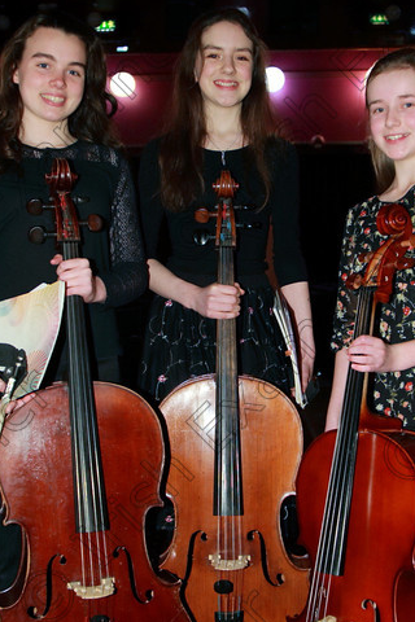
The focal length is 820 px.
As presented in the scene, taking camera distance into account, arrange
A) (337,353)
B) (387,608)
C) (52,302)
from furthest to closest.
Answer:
1. (337,353)
2. (52,302)
3. (387,608)

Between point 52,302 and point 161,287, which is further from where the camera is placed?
point 161,287

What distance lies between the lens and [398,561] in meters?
1.41

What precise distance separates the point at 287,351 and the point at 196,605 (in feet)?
2.02

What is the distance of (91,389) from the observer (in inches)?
61.7

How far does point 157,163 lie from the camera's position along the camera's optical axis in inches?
80.4

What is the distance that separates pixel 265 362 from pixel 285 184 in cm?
45

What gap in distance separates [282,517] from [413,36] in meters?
10.4

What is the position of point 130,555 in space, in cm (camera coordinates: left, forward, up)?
(15, 157, -47)

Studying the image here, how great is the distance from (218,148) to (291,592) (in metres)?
1.05

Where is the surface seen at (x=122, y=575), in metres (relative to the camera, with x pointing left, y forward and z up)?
(0.16, 1.55, -0.51)

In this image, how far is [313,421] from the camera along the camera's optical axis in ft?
17.6

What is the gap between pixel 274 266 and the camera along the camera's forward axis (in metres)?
2.08

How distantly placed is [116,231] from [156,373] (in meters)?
0.35

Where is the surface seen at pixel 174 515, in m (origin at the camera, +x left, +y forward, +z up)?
(0.07, 1.74, -0.44)

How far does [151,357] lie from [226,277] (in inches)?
13.0

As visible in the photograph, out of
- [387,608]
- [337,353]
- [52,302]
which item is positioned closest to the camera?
[387,608]

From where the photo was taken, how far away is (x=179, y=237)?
2.01 meters

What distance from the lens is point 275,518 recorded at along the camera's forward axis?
1.72 metres

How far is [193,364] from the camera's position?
193 cm

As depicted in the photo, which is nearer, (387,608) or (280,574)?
(387,608)

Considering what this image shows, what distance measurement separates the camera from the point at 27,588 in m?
1.49

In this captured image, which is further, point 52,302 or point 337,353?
point 337,353
